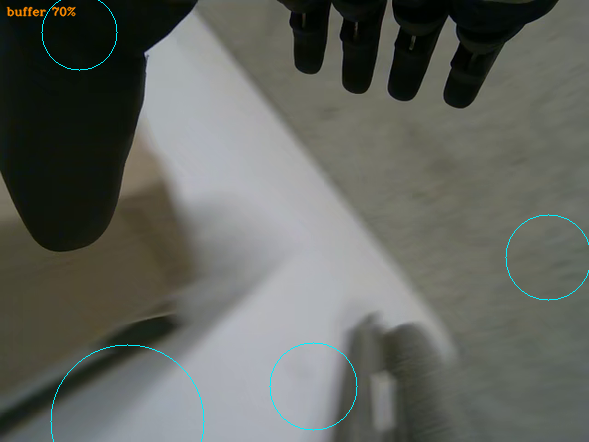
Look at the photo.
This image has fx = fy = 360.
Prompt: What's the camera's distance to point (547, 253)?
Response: 55 centimetres from the camera.

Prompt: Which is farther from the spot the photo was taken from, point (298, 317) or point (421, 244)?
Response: It would be point (421, 244).

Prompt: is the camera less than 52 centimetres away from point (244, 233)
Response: yes

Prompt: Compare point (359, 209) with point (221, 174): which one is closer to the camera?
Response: That's point (221, 174).

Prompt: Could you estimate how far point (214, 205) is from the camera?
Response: I'd estimate 32 centimetres.

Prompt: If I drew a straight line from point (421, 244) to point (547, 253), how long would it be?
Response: roughly 18 centimetres

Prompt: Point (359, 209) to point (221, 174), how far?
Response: 32 centimetres or so.

